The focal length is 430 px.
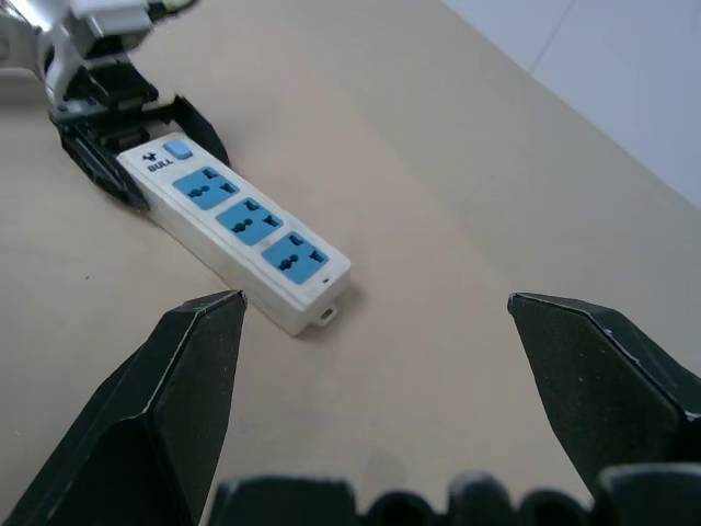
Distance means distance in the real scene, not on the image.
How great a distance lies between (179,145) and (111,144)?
0.046 metres

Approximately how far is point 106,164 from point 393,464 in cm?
26.0

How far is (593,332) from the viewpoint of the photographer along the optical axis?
0.238ft

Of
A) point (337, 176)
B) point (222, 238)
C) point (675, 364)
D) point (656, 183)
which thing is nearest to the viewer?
point (675, 364)

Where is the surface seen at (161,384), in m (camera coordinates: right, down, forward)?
(-0.026, 0.018, 0.062)

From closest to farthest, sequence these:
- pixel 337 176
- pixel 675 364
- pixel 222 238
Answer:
pixel 675 364, pixel 222 238, pixel 337 176

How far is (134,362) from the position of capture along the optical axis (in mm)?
65

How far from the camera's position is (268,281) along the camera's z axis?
0.867 ft

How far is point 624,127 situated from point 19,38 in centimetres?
68.0

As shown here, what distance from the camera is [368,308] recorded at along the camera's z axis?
1.028 ft

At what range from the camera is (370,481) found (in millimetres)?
237

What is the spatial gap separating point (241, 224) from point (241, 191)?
0.102ft

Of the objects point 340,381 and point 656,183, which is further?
point 656,183

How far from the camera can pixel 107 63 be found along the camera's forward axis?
0.301 meters

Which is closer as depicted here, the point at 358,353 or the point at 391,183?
the point at 358,353

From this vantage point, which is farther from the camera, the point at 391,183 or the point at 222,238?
the point at 391,183

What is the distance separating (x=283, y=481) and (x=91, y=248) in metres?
0.280

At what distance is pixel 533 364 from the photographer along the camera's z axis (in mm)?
94

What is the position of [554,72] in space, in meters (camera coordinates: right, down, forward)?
(0.316, -0.283, 0.646)

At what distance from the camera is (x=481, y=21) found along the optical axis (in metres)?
0.713

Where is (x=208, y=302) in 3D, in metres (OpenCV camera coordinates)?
(-0.027, 0.008, 0.086)

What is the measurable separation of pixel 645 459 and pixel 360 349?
0.763ft

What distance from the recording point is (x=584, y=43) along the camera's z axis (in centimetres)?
60.5
